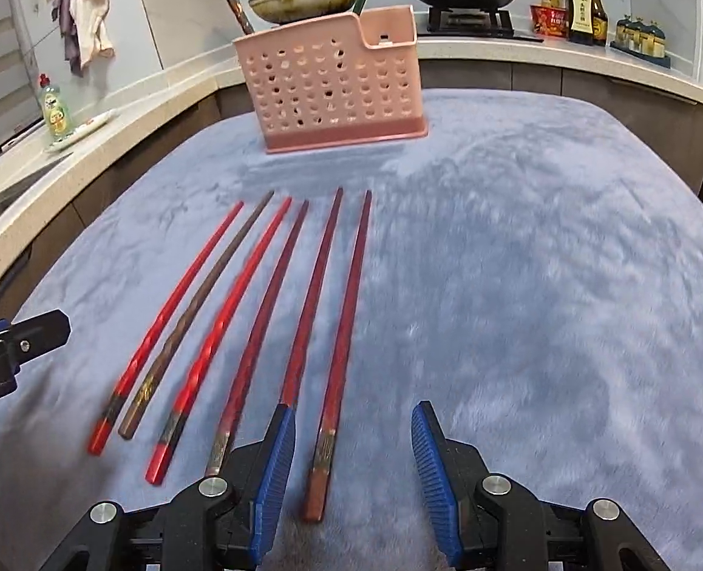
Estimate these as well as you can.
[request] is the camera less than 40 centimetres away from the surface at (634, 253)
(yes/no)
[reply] Yes
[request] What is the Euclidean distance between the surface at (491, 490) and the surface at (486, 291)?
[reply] 13.8 centimetres
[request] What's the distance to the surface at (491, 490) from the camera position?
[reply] 7.1 centimetres
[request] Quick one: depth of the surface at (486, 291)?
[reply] 19.5 centimetres
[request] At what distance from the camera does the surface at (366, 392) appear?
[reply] 16.3 centimetres
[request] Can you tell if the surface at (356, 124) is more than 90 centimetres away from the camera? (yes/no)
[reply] No
